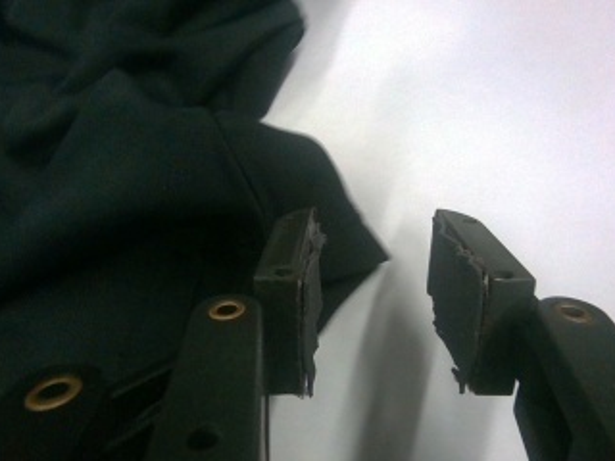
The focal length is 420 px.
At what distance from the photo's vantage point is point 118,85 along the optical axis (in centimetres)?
14.9

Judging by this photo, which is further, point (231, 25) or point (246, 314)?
point (231, 25)

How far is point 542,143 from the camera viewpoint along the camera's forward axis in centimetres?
14.2

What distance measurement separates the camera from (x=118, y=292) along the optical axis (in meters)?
0.113

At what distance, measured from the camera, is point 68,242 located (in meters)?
0.113

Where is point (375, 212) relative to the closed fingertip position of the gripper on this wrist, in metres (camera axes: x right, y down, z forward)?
(0.005, -0.012, 0.025)

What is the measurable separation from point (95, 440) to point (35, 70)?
166mm

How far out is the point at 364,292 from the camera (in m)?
0.123

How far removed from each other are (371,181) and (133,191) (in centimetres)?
7.4

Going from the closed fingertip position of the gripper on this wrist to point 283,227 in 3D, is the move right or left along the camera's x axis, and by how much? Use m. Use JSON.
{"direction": "left", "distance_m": 0.023}

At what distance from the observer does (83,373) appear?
6.2 cm

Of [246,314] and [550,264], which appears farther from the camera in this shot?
[550,264]

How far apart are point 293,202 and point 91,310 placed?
0.060 meters

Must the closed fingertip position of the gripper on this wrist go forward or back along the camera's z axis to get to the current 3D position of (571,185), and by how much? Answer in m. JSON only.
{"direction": "forward", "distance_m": 0.022}

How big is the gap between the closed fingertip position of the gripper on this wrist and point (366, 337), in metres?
0.025

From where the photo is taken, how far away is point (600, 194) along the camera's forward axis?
13.1cm

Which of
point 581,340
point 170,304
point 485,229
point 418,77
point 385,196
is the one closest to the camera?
point 581,340

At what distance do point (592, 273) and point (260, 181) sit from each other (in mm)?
104

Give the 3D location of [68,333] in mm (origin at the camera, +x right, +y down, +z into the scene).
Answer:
(-59, 26, 107)

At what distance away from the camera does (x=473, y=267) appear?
74 millimetres

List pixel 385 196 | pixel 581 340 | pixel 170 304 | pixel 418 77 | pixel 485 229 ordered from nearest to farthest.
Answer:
pixel 581 340 → pixel 485 229 → pixel 170 304 → pixel 385 196 → pixel 418 77

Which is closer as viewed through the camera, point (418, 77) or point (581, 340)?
point (581, 340)

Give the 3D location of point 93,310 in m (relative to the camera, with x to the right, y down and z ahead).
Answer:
(-0.055, 0.021, 0.111)

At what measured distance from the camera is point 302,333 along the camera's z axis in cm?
7.4

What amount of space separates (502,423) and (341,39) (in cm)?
15.2

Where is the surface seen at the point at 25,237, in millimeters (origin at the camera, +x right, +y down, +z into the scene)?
(-74, 2, 113)

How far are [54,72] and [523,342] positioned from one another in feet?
0.616
